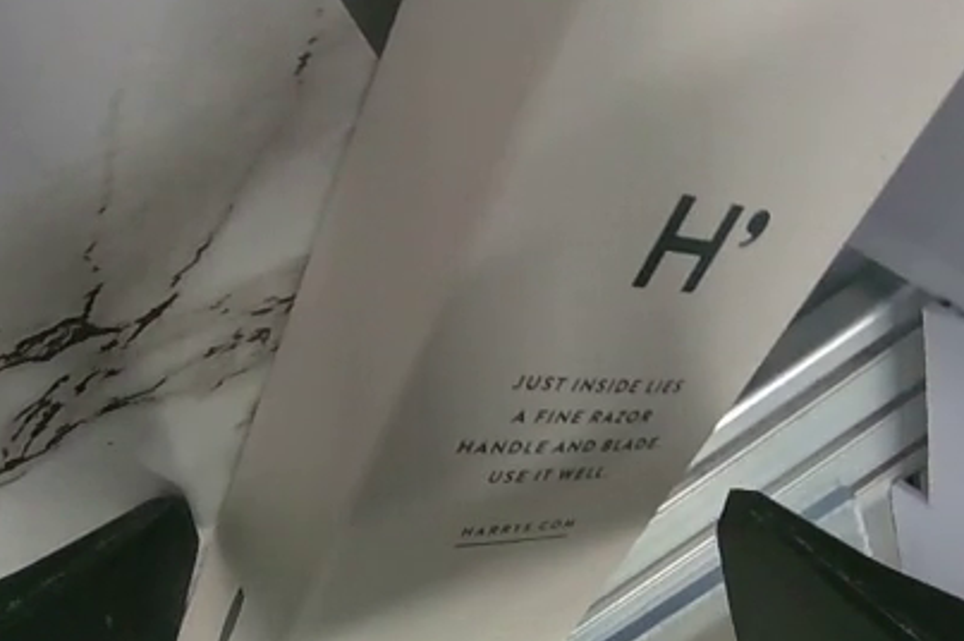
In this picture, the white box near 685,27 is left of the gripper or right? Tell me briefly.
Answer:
Right, as far as I can tell.
